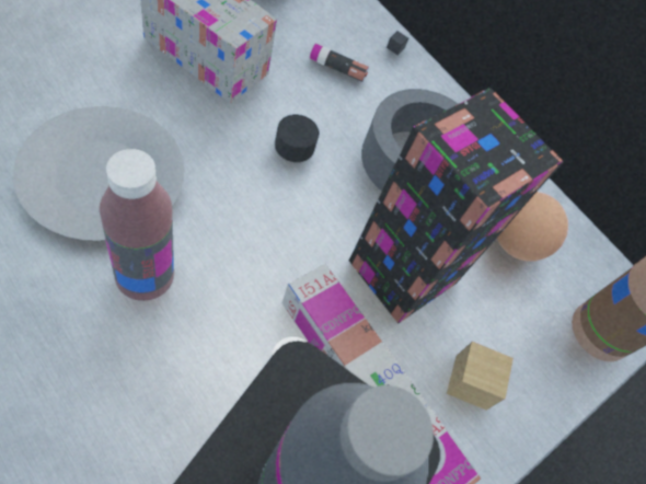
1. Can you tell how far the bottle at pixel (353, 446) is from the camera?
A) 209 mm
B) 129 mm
A) 209 mm
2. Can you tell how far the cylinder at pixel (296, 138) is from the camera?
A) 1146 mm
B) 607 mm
B) 607 mm
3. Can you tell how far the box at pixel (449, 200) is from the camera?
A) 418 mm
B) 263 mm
A) 418 mm
